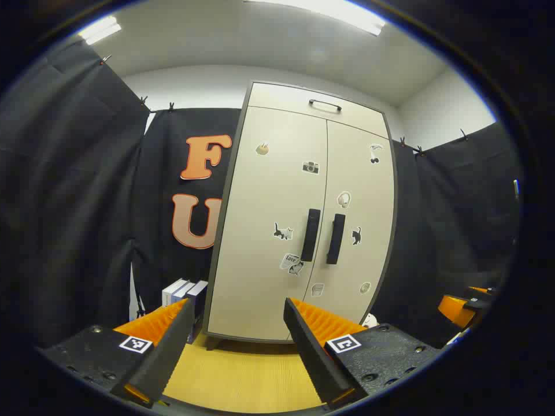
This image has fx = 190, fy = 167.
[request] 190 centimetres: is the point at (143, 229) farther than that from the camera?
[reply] no
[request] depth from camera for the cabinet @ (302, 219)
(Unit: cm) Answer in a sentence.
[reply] The cabinet @ (302, 219) has a depth from the camera of 48.4 centimetres.
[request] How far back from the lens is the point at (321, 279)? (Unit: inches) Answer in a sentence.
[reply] The distance between the lens and the point at (321, 279) is 18.8 inches.
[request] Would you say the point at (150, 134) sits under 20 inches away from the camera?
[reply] no
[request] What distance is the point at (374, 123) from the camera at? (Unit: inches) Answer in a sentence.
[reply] The camera sees the point at (374, 123) at a depth of 22.0 inches.
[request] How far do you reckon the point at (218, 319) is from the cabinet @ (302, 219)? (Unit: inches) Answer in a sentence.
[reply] Between the point at (218, 319) and the cabinet @ (302, 219), the distance is 16.2 inches.
